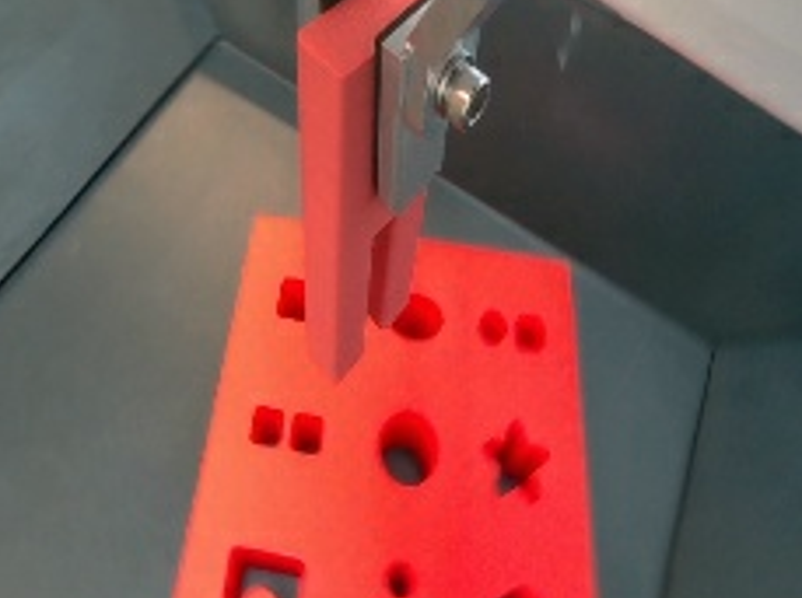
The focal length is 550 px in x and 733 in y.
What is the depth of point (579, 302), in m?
0.435
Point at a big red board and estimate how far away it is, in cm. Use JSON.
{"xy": [415, 522], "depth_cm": 31.6}
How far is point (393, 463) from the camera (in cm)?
36.7
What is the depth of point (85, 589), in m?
0.342
